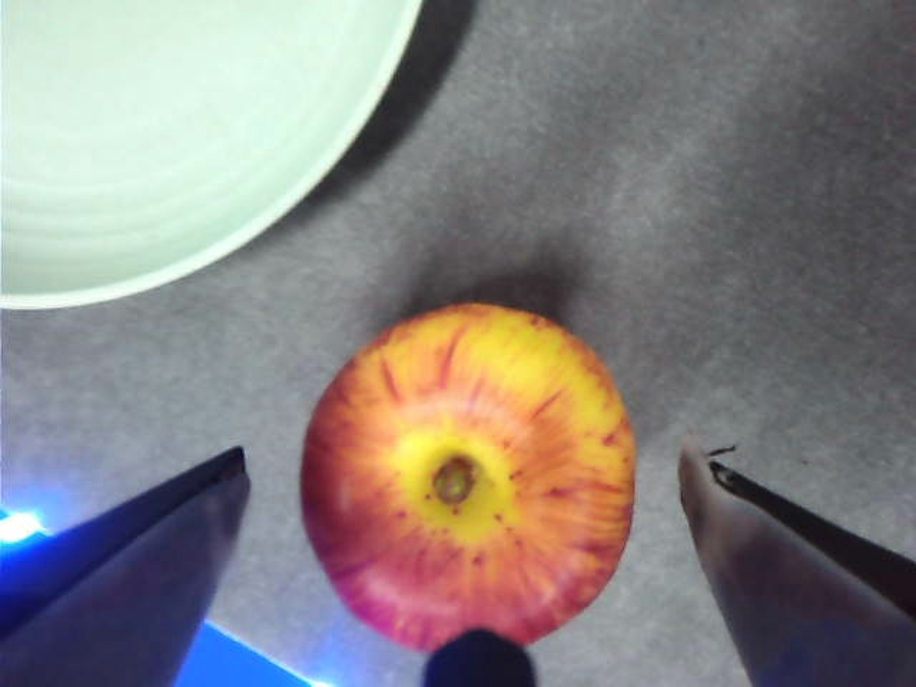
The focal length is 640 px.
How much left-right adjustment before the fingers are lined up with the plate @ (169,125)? left 0.08 m
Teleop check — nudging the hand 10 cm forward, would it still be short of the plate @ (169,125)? no
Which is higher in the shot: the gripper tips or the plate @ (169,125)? the plate @ (169,125)
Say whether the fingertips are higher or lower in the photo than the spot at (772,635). higher
